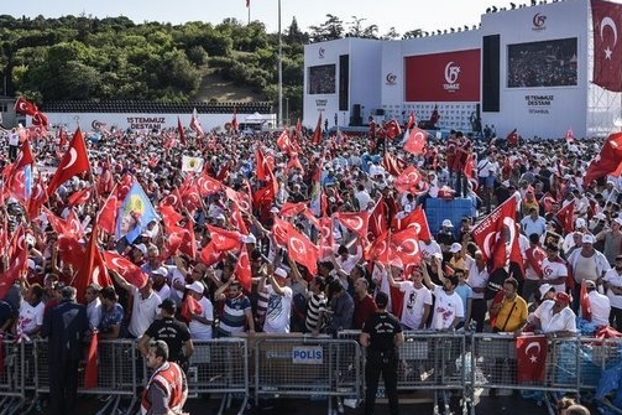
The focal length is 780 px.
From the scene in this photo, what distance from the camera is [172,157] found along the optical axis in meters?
29.0

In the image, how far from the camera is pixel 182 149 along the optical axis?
1250 inches

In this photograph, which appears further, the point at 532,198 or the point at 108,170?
the point at 108,170

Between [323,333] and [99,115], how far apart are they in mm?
55839

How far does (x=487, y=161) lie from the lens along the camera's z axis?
2200cm

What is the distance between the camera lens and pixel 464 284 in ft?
30.4

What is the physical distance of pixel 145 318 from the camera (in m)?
8.55

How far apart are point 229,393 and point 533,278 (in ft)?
15.3

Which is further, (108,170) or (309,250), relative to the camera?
(108,170)

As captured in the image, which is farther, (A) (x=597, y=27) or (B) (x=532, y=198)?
(A) (x=597, y=27)

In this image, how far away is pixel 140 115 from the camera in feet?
201

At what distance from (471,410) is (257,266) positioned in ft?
10.8

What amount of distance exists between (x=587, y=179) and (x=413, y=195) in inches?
142

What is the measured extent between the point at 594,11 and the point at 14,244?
36.6m

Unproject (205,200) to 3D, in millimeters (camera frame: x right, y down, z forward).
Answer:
(-2380, -168, 17572)

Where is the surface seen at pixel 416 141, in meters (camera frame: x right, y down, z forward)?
(2.92, -1.82, 21.74)

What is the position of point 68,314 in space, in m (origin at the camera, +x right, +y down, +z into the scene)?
(-2.50, 1.10, 7.97)

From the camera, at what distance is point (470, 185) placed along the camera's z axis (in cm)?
1951

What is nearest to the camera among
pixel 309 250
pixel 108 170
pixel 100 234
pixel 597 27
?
pixel 309 250

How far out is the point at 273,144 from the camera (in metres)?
36.0

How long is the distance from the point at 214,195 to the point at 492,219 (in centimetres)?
824

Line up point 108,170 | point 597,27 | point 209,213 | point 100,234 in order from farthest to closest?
point 597,27, point 108,170, point 209,213, point 100,234

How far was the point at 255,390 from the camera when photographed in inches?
327
